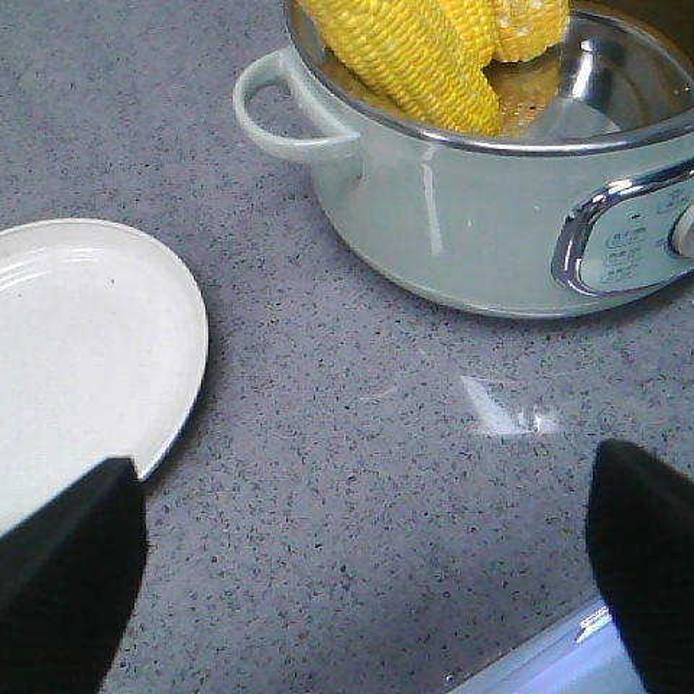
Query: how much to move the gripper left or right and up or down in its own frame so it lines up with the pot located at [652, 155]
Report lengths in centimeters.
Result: 11.1 centimeters to the right, 2.9 centimeters up
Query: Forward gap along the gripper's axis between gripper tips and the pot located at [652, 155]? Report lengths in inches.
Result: 6.7 inches
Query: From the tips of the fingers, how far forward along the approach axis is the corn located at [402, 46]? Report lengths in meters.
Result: 0.224 meters
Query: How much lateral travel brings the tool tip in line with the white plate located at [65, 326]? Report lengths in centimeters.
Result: 16.3 centimeters to the left
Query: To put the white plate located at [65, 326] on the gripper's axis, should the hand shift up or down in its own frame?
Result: Down
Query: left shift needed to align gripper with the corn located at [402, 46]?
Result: No
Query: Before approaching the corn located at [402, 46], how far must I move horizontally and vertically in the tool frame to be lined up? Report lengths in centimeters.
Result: 2.0 centimeters to the right, 6.6 centimeters up
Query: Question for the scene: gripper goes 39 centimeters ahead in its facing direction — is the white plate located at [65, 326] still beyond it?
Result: No
